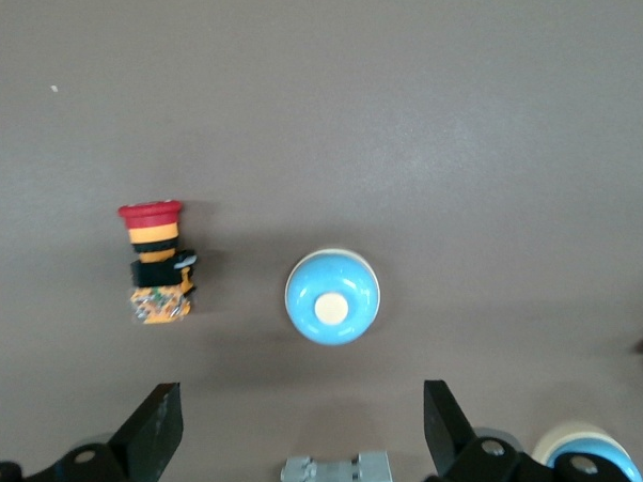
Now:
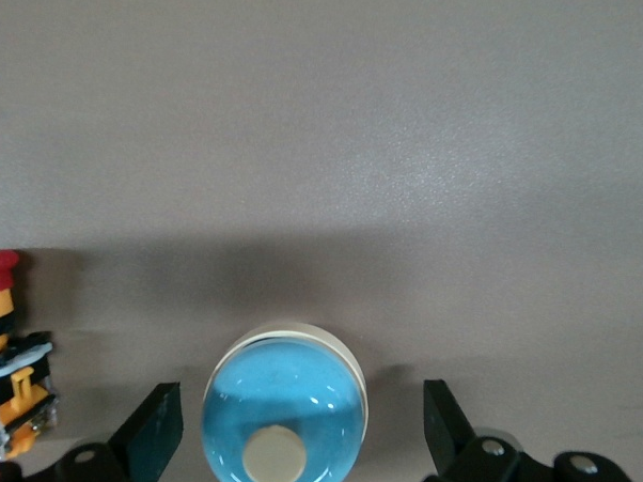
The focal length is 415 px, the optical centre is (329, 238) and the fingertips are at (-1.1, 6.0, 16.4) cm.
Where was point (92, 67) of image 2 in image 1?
[220, 94]
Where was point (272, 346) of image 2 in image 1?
[328, 256]
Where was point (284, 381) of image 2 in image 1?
[336, 272]
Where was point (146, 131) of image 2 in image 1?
[252, 133]
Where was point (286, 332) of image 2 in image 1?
[335, 251]
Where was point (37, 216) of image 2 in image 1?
[189, 182]
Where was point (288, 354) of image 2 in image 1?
[337, 260]
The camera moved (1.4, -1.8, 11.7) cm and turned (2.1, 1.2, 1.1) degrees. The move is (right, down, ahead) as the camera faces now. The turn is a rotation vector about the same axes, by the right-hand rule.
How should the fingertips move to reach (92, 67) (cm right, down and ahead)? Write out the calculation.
In image 1: (220, 94)
Lens distortion: small
Without the rotation = (220, 94) rotated by (-2.1, -1.2, -1.1) degrees = (209, 112)
Disparity in x = 209 - 92 = 117 px
Pixels from centre = 209 - 329 = -120 px
Depth = (focal length × move right - pixels from centre × move ahead) / disparity = (415 × 1.4 - (-120) × 11.7) / 117 = (581 - (-1404)) / 117 = 1985 / 117 = 17.0 cm
Right of the camera ≈ -9.9 cm
Down from the camera ≈ -7.1 cm
Offset = (right, down, depth) - fingertips = (-9.9, -7.1, 17.0) - (-1.1, 6.0, 16.4) = (-8.8, -13.1, 0.6) cm
Between the fingers? no
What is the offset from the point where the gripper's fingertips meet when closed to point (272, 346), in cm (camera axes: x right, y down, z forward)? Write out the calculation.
In image 1: (328, 256)
Lens distortion: small
Without the rotation = (328, 256) rotated by (-2.1, -1.2, -1.1) degrees = (320, 271)
Disparity in y = 271 - 346 = -75 px
Pixels from centre = 271 - 238 = 33 px
Depth = (focal length × move down - pixels from centre × move ahead) / disparity = (415 × (-1.8) - 33 × 11.7) / (-75) = (-747 - 386.1) / (-75) = -1133.1 / (-75) = 15.1 cm
Right of the camera = (x - centre x) × depth / focal length = (272 - 329) × 15.1 / 415 = -2.1 cm
Down from the camera = (y - centre y) × depth / focal length = (346 - 238) × 15.1 / 415 = 3.9 cm
Offset = (right, down, depth) - fingertips = (-2.1, 3.9, 15.1) - (-1.1, 6.0, 16.4) = (-1.0, -2.1, -1.3) cm
Between the fingers? no
